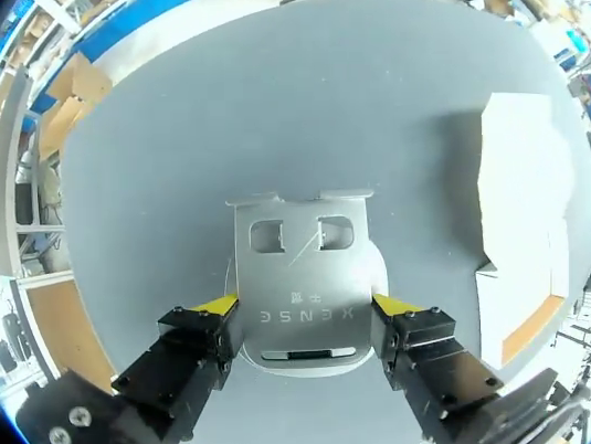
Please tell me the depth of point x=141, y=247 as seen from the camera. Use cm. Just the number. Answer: 22.4
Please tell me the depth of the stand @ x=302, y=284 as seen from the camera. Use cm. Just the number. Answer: 10.3
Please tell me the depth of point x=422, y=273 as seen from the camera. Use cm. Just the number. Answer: 21.3
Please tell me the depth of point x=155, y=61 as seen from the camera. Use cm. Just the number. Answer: 22.7
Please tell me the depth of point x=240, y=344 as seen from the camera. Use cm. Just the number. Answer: 9.8
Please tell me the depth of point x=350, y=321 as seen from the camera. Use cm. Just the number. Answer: 10.1
